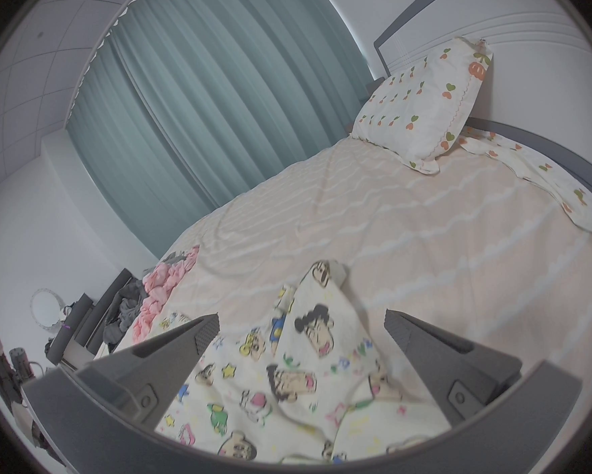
Query: Can you see whether the point at (327, 75) or the point at (325, 238) is farther from the camera?
Result: the point at (327, 75)
Query: Straight-line distance, the point at (290, 139) to the point at (167, 218)? Spell it out.
Result: five feet
Query: what depth is the point at (190, 204) at
Spell it out.
Result: five feet
Query: Give me the direct distance from the point at (325, 238) to the point at (157, 234). Spell it out.
Result: eight feet
Query: The point at (327, 75) is how far from the point at (190, 204)? Spell it out.
Result: six feet
Query: Report the depth value at the point at (167, 218). Spell it out.
Result: six feet
